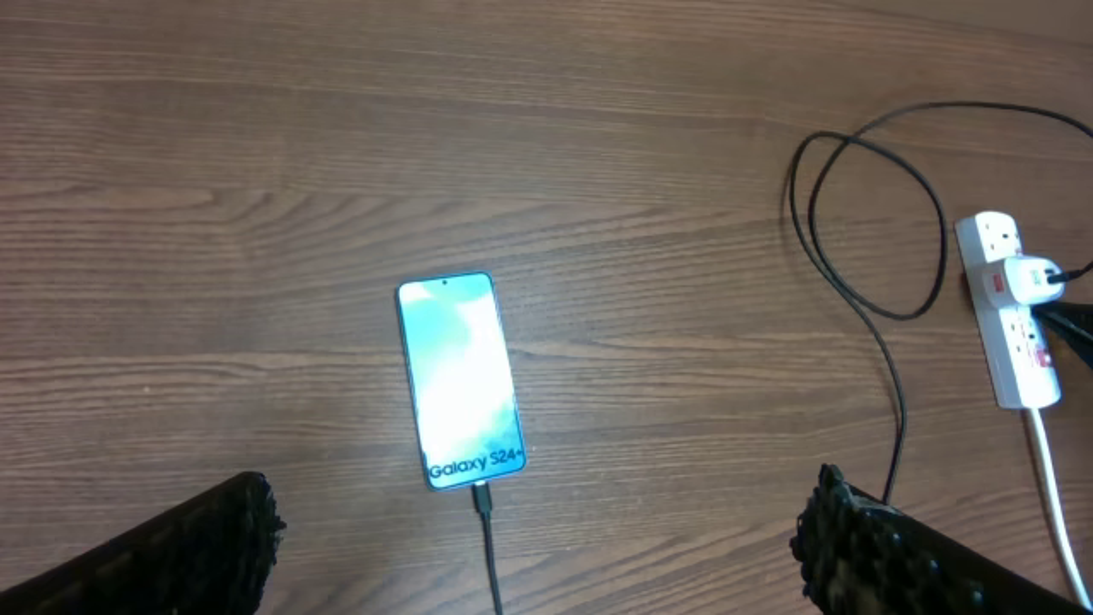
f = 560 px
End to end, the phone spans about 15.6cm.
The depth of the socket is 55.9cm.
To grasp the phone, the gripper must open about 7.5cm.
